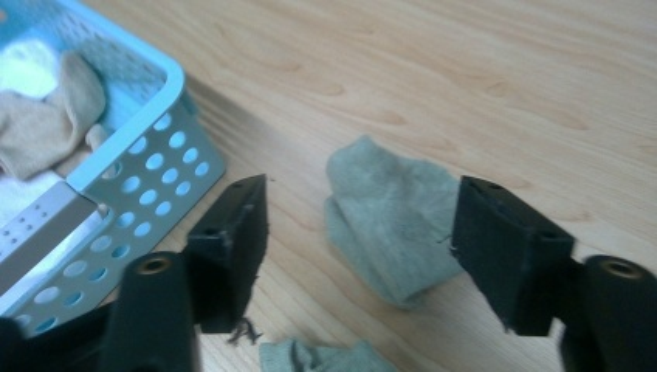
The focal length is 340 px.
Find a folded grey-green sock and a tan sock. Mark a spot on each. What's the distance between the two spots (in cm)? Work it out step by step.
Folded grey-green sock: at (391, 225), depth ~ 18.3 cm
Tan sock: at (44, 117), depth ~ 22.5 cm
Difference across the image ~ 23.6 cm
Depth difference = 22.5 - 18.3 = 4.2 cm
Total distance = sqrt(difference across the image**2 + depth difference**2) = sqrt(23.6**2 + 4.2**2) = 24.0 cm
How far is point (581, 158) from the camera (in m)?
0.200
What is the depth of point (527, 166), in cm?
20.1
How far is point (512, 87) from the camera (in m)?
0.229
